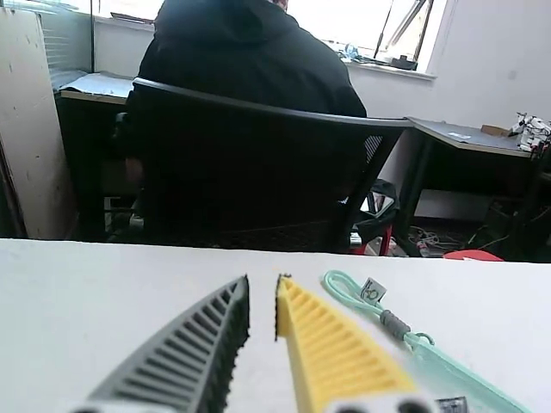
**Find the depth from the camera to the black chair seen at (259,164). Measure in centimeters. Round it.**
Approximately 74 centimeters

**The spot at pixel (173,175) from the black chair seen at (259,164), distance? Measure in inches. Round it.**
Approximately 7 inches

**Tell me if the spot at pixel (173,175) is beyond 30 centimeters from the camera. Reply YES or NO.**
YES

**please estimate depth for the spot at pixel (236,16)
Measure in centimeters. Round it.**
Approximately 78 centimeters

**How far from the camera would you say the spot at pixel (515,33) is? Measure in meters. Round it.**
Approximately 2.41 meters

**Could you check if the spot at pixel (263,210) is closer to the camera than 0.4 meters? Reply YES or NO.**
NO

